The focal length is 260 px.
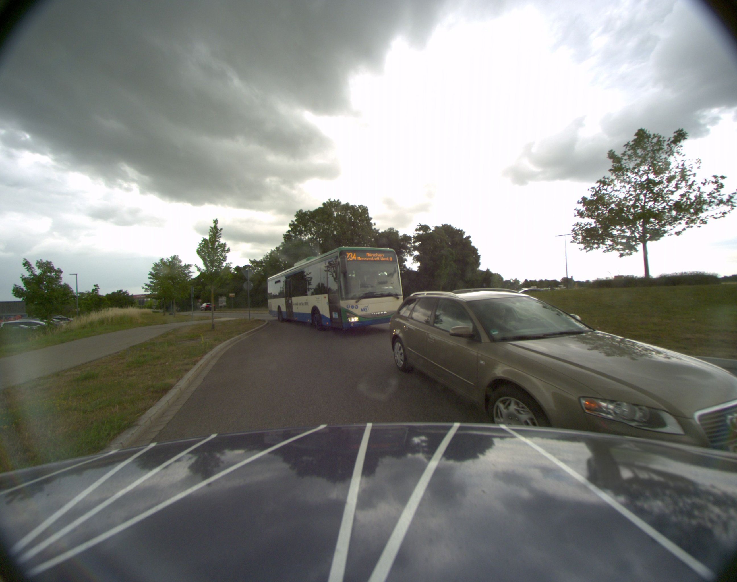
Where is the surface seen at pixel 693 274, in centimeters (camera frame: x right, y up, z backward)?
(1423, 83, -1138)

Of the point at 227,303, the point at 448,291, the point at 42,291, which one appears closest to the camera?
the point at 42,291

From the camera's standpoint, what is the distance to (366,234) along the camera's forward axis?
38.4 meters

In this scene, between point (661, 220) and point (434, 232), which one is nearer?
point (661, 220)

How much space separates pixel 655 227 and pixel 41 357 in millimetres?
24122

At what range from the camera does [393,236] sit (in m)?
44.1

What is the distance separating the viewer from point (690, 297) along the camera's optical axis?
888cm

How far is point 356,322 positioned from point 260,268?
53145 millimetres

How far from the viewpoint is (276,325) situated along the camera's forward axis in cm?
1524

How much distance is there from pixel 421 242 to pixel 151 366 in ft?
136

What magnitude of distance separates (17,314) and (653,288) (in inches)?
3489

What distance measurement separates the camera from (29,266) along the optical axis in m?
20.0

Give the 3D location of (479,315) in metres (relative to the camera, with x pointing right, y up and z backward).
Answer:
(1.73, -0.33, -4.10)

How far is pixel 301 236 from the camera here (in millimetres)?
39376

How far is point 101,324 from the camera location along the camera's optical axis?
1717cm

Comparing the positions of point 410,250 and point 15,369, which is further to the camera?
point 410,250

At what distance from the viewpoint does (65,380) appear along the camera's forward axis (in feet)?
18.0

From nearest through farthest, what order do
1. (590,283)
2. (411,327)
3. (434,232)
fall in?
(411,327), (590,283), (434,232)

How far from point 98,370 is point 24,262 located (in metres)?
24.5

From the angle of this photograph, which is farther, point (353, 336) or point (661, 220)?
point (661, 220)

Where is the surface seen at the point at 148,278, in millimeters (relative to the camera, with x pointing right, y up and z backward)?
(-24613, 1679, -28818)

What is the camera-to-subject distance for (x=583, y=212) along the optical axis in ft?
49.2

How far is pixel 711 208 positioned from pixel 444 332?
1504 centimetres
